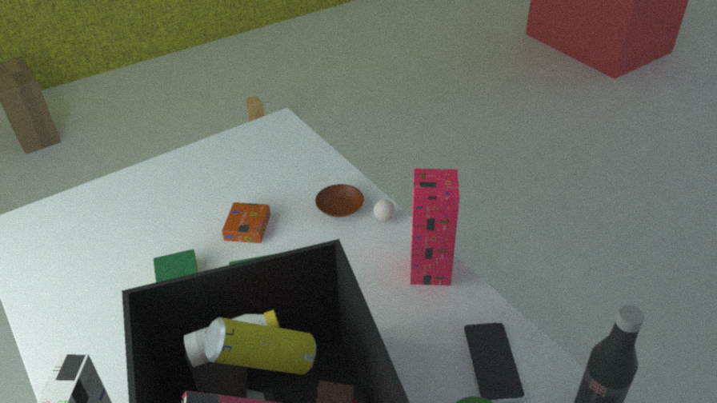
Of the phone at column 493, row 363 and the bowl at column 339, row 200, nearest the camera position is the phone.
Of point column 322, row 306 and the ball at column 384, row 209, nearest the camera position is point column 322, row 306.
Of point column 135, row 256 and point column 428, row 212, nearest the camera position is point column 428, row 212.
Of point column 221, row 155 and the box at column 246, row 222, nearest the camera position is the box at column 246, row 222.
